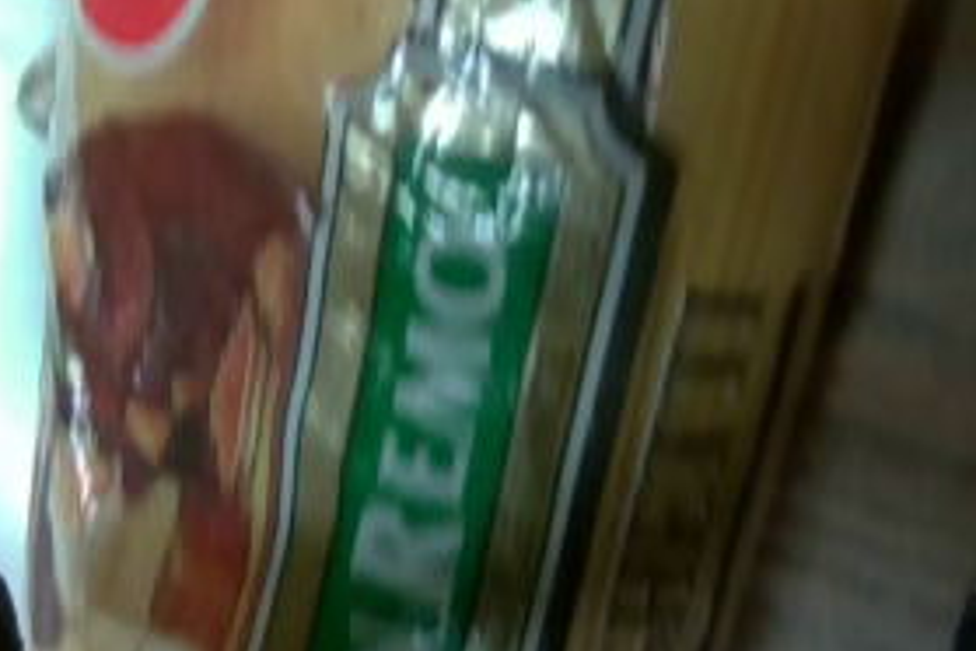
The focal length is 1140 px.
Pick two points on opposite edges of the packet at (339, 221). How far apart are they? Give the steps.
Physical size ≈ 7.1 cm
Endpoints: (51, 211), (838, 241)
Size in pixels = sqrt((838 - 51)^2 + (241 - 211)^2) = 788 px
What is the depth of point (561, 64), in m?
0.082
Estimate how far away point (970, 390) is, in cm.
10.4
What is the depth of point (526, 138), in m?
0.083
